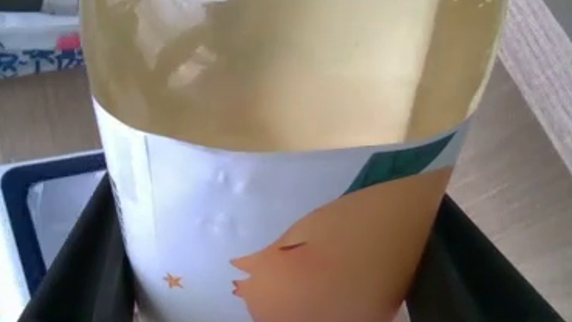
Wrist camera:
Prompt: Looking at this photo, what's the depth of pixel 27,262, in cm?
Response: approximately 25.4 centimetres

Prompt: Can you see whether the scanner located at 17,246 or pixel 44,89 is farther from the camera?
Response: pixel 44,89

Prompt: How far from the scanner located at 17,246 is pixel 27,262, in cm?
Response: approximately 1.0 centimetres

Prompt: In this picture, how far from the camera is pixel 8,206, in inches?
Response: approximately 10.3 inches

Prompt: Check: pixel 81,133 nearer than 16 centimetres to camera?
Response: no

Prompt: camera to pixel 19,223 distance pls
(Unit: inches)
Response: approximately 10.3 inches

